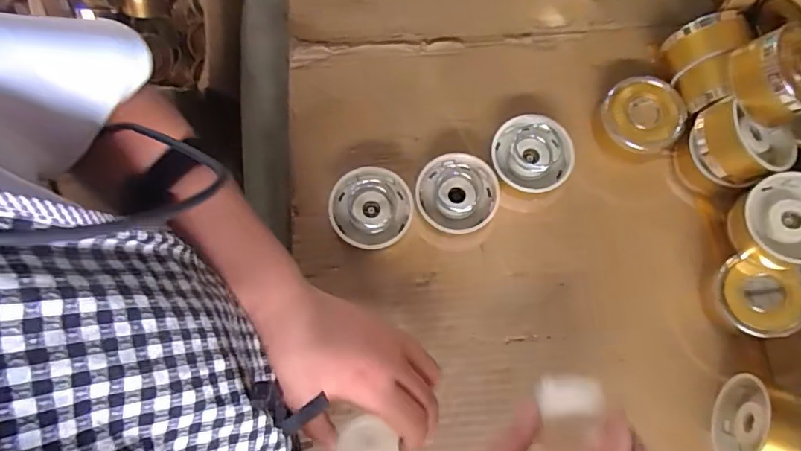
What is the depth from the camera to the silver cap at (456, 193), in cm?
43.7
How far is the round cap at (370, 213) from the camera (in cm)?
43.4
